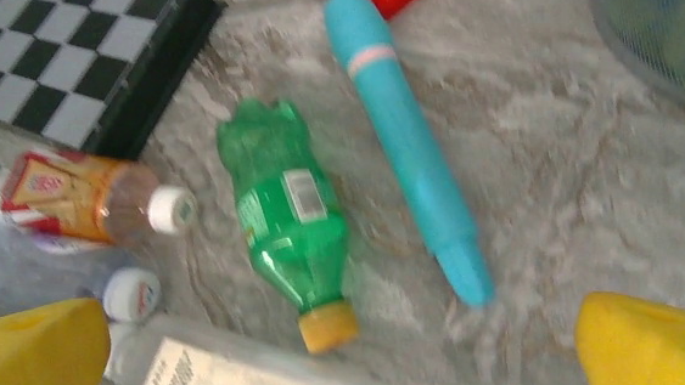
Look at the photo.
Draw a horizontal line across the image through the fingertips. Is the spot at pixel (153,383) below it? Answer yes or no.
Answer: Yes.
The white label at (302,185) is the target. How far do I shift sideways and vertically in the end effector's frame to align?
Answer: You'd move 2.1 centimetres left and 6.9 centimetres down.
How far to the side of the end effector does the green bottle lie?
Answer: From here, 2.6 centimetres left.
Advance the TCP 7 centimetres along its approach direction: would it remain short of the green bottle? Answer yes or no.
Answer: Yes
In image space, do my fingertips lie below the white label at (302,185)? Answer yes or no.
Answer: Yes.
